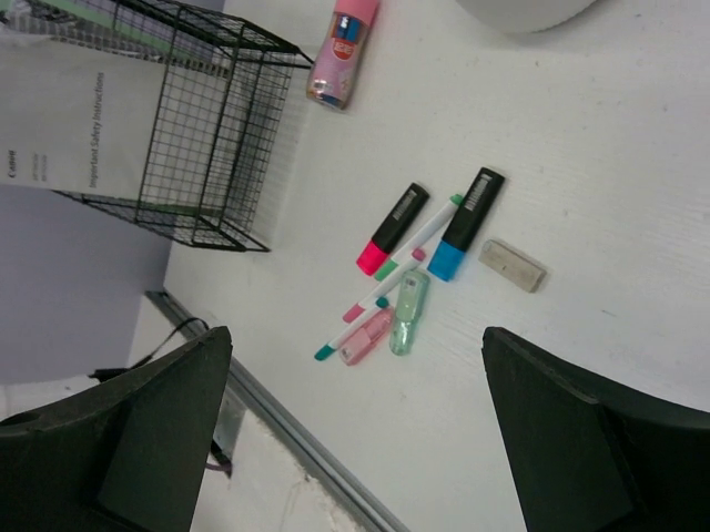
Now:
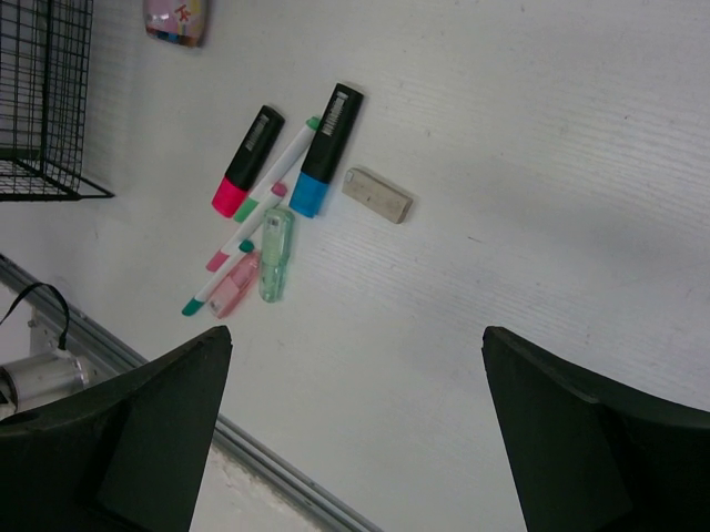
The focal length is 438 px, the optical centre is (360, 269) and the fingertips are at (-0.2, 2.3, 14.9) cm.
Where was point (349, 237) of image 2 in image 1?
[481, 302]
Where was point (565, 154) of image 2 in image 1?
[707, 238]
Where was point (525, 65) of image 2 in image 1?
[667, 157]
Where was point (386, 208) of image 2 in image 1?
[520, 278]
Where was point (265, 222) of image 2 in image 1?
[403, 282]
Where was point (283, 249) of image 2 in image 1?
[416, 308]
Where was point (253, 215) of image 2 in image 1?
[392, 275]
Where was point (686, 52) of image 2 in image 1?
out of view
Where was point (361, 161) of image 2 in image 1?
[498, 234]
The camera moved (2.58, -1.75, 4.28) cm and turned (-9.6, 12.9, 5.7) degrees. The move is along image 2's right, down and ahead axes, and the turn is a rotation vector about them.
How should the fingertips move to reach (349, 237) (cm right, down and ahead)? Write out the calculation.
Match in image 1: (481, 302)
Lens distortion: small
With the camera's turn undone = (481, 302) rotated by (9.6, -12.9, -5.7) degrees = (379, 221)
Shift in x = 379 - 349 = 30 px
Pixels from centre = 379 - 360 = 19 px
Depth = (focal length × move right - pixels from centre × move ahead) / shift = (438 × 2.58 - 19 × 4.28) / 30 = (1130.04 - 81.32) / 30 = 1048.72 / 30 = 35.0 cm
Right of the camera = (x - centre x) × depth / focal length = (349 - 360) × 35.0 / 438 = -0.9 cm
Down from the camera = (y - centre y) × depth / focal length = (237 - 269) × 35.0 / 438 = -2.6 cm
From the fingertips = (right, down, depth) - fingertips = (-0.9, -2.6, 35.0) - (-0.2, 2.3, 14.9) = (-0.7, -4.9, 20.1) cm
Would closing now pinch that exact spot? no
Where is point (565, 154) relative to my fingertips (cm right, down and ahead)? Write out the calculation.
Match in image 1: (707, 238)
Lens distortion: small
With the camera's turn undone = (707, 238) rotated by (9.6, -12.9, -5.7) degrees = (569, 145)
Shift in y = 145 - 154 = -9 px, too small to triangulate
Estimated depth ≈ 26.7 cm
Right of the camera = (x - centre x) × depth / focal length = (565 - 360) × 26.7 / 438 = 12.5 cm
Down from the camera = (y - centre y) × depth / focal length = (154 - 269) × 26.7 / 438 = -7.0 cm
From the fingertips = (right, down, depth) - fingertips = (12.5, -7.0, 26.7) - (-0.2, 2.3, 14.9) = (12.7, -9.3, 11.8) cm
Would closing now pinch that exact spot? no
